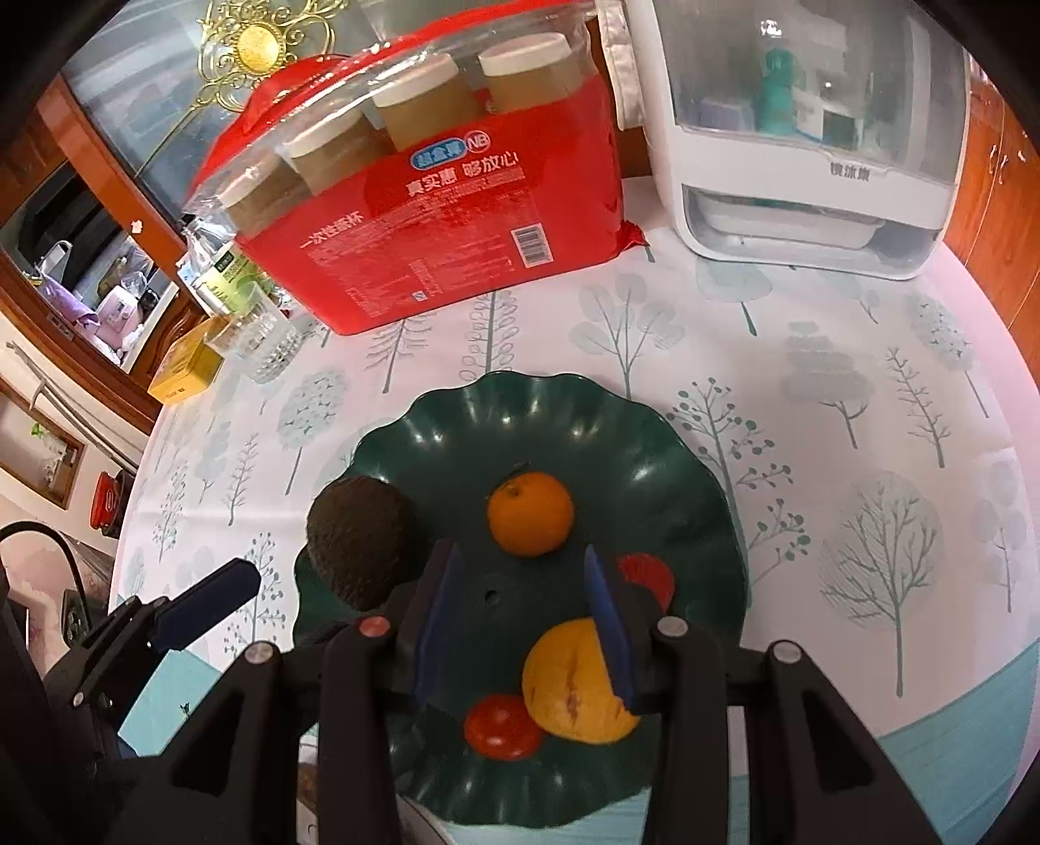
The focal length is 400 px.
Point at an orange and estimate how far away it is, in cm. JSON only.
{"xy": [532, 509], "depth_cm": 17.3}
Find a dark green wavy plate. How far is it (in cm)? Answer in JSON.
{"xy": [641, 491], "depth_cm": 18.7}
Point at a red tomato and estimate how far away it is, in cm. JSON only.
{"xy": [500, 728], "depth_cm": 13.9}
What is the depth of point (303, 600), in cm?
20.1
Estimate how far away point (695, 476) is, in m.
0.17
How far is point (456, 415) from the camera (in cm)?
23.3
